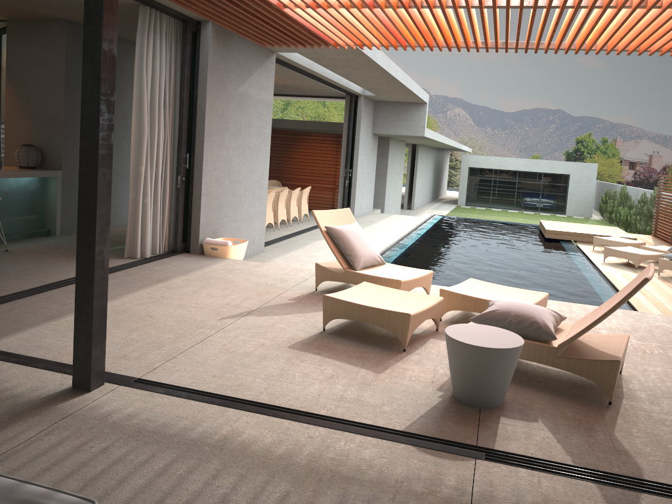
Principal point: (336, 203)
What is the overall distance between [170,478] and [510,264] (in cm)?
864

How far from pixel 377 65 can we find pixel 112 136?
7.35 meters

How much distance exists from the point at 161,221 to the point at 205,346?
11.4ft

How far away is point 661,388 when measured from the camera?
13.0 ft

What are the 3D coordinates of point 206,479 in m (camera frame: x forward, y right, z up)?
(2.47, -0.55, -1.18)

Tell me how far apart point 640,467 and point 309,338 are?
2367 millimetres

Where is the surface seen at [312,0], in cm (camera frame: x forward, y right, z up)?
(518, -21, 181)

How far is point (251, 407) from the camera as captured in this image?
3.18 m

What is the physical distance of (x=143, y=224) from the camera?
6.92 meters

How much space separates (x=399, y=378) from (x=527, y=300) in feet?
5.96

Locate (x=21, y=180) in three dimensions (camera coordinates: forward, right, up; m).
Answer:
(7.57, -4.10, 0.29)

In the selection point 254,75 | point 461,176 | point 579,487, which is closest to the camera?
point 579,487

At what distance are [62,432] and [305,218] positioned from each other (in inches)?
462

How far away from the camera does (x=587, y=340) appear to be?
4163mm

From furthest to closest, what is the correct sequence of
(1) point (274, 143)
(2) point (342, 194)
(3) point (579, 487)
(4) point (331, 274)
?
(1) point (274, 143) > (2) point (342, 194) > (4) point (331, 274) > (3) point (579, 487)

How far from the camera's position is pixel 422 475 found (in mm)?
2623

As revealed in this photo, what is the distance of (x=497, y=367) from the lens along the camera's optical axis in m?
3.36

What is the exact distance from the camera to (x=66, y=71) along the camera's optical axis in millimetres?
7917

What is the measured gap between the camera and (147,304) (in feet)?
16.7

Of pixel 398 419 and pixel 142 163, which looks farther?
pixel 142 163

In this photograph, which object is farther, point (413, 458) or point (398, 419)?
point (398, 419)

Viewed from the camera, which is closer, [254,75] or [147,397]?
[147,397]

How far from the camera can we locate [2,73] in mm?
8835
